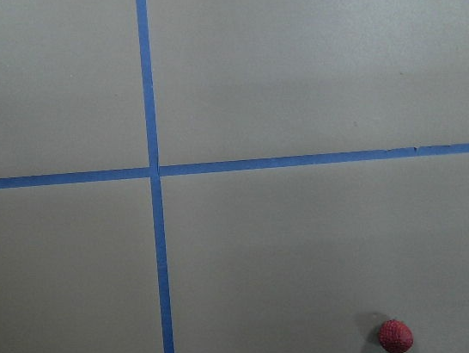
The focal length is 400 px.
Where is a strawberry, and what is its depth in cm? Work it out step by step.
Location: (395, 336)
Edges: (384, 348), (406, 325)
Apparent size = sqrt((406 - 384)^2 + (348 - 325)^2) = 32 px
True size ≈ 3.0 cm
Depth = focal length * true size / apparent size = 400 * 3.0 / 32 = 37.5 cm
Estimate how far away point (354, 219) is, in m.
0.398
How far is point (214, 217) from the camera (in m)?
0.390
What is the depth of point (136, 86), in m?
0.392
